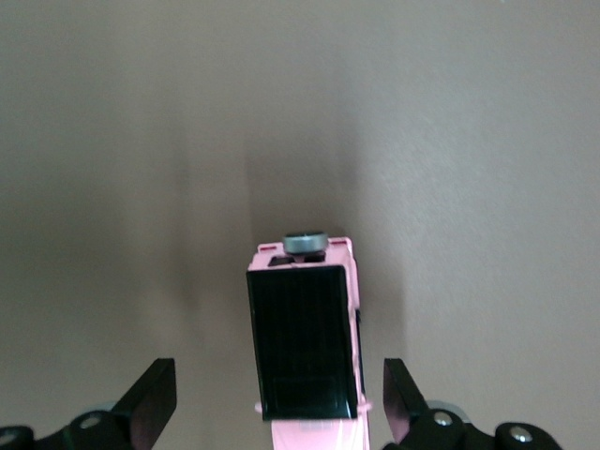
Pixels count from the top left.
Should the arm shift up or down, in the image from its camera, to be aimed at the small grey round knob at (311, 241)?
A. up
B. down
-> A
What's the left-right separation from the fingertips to the small grey round knob at (311, 241) in cm?
-> Right 1.4 centimetres
